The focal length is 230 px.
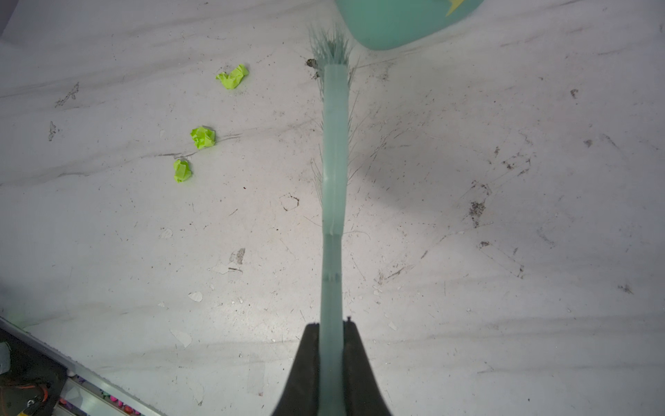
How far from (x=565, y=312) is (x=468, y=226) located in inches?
4.77

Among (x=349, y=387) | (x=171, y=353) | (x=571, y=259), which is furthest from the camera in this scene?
(x=171, y=353)

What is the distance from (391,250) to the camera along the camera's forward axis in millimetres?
266

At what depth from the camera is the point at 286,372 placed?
0.26 metres

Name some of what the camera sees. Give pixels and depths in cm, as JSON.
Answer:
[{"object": "mint-green brush", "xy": [334, 144], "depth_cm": 9.0}]

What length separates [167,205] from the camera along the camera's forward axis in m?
0.30

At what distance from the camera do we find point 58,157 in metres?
0.33

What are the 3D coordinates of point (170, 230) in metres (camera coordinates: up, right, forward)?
(-0.035, -0.202, 0.299)

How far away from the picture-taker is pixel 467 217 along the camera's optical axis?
0.859 feet

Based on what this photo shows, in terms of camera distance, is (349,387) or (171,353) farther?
(171,353)

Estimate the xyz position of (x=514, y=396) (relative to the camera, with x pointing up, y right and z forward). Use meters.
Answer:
(-0.183, 0.186, 0.234)

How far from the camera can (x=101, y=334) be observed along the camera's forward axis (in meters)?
0.29

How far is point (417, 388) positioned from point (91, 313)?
400 mm

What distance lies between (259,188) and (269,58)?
167 millimetres

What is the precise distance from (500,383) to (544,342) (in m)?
0.06

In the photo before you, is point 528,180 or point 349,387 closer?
point 349,387

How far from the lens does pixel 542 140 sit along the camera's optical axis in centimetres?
26.4

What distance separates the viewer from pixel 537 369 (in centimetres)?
23.5
